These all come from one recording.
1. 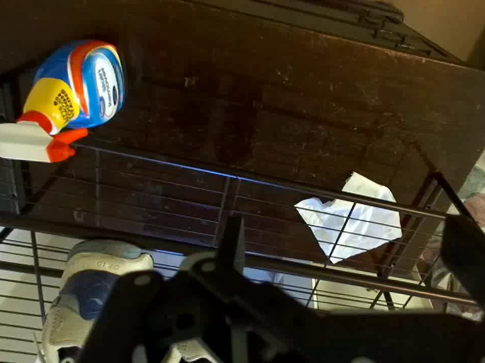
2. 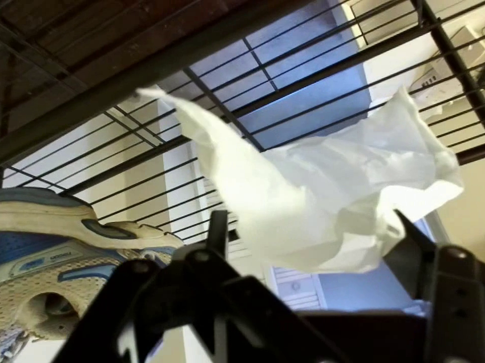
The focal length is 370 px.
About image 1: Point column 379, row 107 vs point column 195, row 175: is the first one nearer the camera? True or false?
true
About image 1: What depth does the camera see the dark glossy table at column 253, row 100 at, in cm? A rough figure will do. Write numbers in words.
sixty-five centimetres
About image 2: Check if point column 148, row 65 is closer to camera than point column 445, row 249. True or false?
false
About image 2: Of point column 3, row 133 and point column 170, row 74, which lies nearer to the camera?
point column 170, row 74
